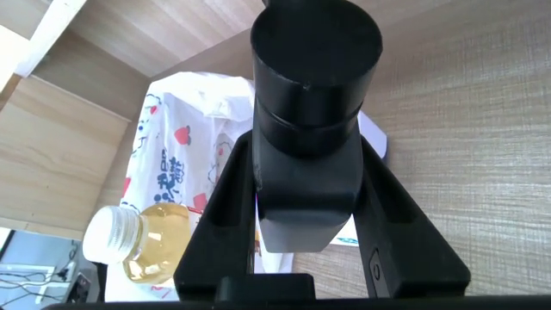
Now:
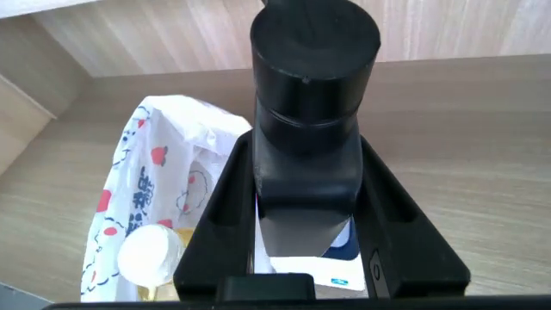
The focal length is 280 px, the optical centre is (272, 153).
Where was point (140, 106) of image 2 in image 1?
[148, 93]
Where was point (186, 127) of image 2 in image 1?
[199, 103]
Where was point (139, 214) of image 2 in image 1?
[165, 194]
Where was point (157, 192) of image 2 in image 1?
[188, 170]
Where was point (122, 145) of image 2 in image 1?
[139, 134]
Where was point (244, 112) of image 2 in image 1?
hidden
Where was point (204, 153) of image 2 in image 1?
[229, 123]
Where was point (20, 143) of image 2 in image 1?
[110, 147]
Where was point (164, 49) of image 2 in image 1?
[185, 30]
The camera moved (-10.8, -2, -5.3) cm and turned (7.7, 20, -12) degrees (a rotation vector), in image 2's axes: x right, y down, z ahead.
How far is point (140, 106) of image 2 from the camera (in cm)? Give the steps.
Same point in image 1: (148, 93)
Lens distortion: small
With the camera's turn undone = (148, 93) rotated by (-7.7, -20, 12) degrees = (27, 80)
Disparity in x = 27 - 140 = -113 px
Pixels from centre = 27 - 272 = -245 px
Depth = (focal length * move right - pixels from centre * move ahead) / disparity = (280 * (-10.8) - (-245) * (-5.3)) / (-113) = (-3024 - 1298.5) / (-113) = -4322.5 / (-113) = 38.3 cm
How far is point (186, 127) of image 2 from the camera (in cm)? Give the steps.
Same point in image 1: (199, 103)
Lens distortion: small
With the camera's turn undone = (199, 103) rotated by (-7.7, -20, 12) degrees = (93, 109)
Disparity in x = 93 - 186 = -93 px
Pixels from centre = 93 - 272 = -179 px
Depth = (focal length * move right - pixels from centre * move ahead) / disparity = (280 * (-10.8) - (-179) * (-5.3)) / (-93) = (-3024 - 948.7) / (-93) = -3972.7 / (-93) = 42.7 cm
